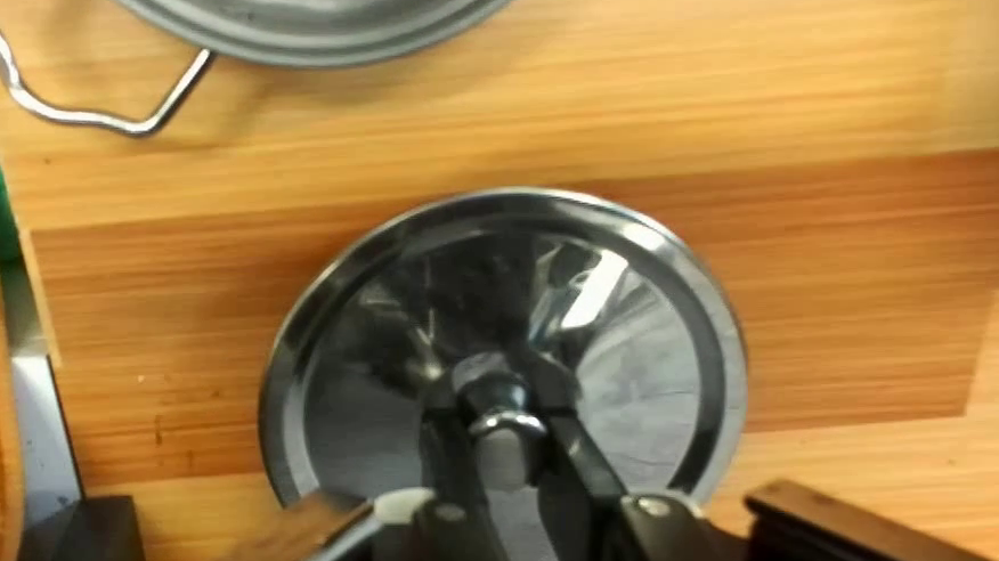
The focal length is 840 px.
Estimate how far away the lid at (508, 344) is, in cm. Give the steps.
Actual span: about 9.7 cm
Endpoints: (274, 347), (742, 343)
Span in pixels = sqrt((742 - 274)^2 + (347 - 343)^2) = 468 px
Depth = focal length * actual span / span in pixels = 840 * 9.7 / 468 = 17.4 cm
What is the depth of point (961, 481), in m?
0.205
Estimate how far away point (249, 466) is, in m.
0.202
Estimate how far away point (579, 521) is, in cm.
14.8
